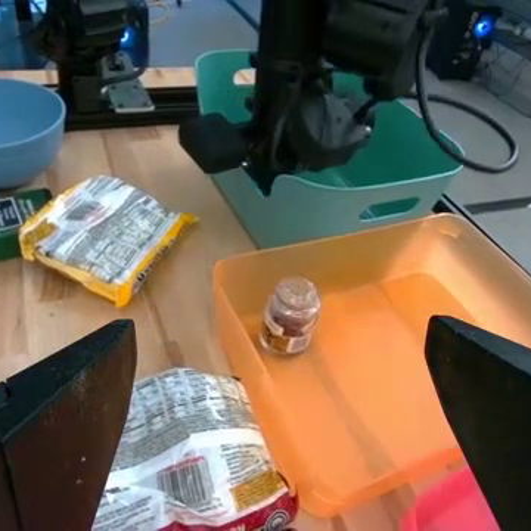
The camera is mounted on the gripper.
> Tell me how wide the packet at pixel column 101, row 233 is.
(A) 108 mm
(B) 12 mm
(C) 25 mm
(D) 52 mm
A
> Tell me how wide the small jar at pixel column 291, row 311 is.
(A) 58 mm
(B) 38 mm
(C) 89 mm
B
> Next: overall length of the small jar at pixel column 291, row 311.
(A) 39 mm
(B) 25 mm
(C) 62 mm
C
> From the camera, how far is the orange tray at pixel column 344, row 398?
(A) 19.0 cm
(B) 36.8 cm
B
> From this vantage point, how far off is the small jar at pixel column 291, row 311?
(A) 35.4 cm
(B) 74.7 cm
A
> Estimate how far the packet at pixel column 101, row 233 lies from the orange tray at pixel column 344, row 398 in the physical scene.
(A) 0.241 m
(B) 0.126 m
A
